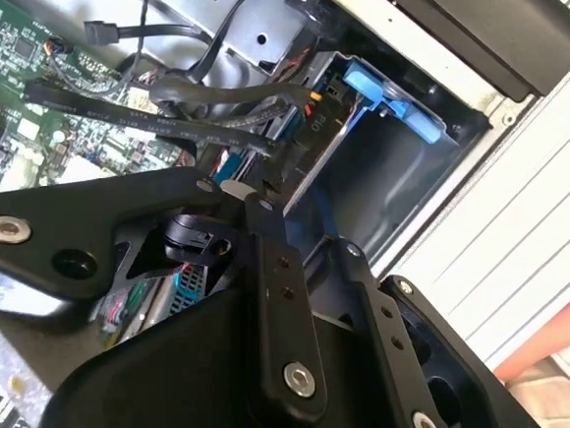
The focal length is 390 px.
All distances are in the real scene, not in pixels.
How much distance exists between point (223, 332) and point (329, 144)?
115 mm

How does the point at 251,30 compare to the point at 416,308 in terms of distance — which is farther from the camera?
the point at 251,30

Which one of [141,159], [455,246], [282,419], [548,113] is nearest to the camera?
[282,419]

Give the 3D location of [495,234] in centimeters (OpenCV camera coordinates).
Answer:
(19.6, 1.9, 36.5)

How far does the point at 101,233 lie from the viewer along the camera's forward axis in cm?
7.4

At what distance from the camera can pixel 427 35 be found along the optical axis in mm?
139

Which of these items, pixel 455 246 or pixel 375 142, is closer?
pixel 375 142

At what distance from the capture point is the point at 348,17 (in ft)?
0.500

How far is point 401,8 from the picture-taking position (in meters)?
0.135

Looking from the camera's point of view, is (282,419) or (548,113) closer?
(282,419)

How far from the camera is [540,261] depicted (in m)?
0.380

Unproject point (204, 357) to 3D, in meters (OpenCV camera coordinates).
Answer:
(-0.014, 0.025, 0.067)

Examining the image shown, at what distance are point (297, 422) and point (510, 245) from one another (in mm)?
376

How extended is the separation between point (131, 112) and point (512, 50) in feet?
0.454

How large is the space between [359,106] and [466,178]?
5.4cm

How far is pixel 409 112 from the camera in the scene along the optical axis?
163mm

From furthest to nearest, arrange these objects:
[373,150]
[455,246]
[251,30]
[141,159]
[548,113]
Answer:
[455,246] > [548,113] > [141,159] > [373,150] > [251,30]

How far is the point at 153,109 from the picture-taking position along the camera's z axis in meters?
0.283

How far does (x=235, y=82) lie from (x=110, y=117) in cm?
17.8

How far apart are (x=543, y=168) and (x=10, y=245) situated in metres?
0.391

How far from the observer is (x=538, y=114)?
1.058ft

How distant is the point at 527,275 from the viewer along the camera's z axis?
0.386 meters

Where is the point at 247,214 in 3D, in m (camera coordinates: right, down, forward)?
(-0.010, 0.000, 0.107)
